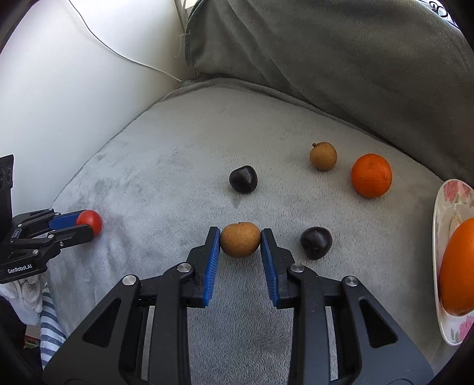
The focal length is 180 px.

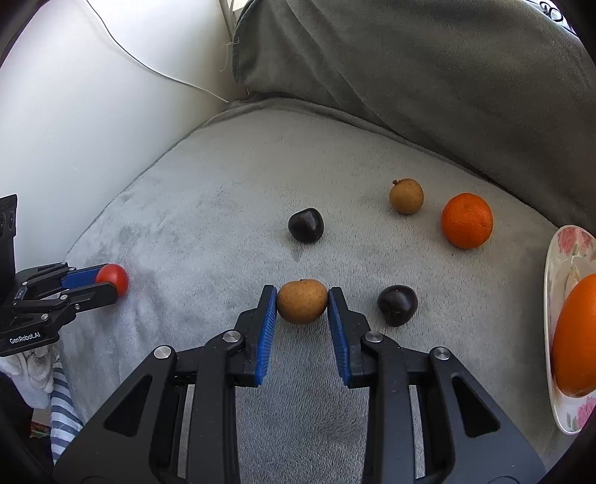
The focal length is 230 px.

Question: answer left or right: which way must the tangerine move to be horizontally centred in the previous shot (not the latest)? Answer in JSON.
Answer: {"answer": "left"}

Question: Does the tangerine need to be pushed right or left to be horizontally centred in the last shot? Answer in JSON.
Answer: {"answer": "left"}

